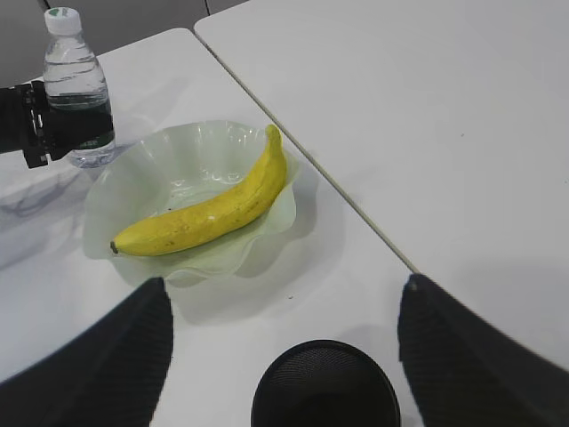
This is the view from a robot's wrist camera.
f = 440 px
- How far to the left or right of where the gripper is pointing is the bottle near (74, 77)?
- Left 21.4 centimetres.
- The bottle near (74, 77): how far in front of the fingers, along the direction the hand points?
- 38.5 centimetres.
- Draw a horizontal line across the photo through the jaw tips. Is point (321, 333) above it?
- No.
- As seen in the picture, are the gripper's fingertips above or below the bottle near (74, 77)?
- Below.
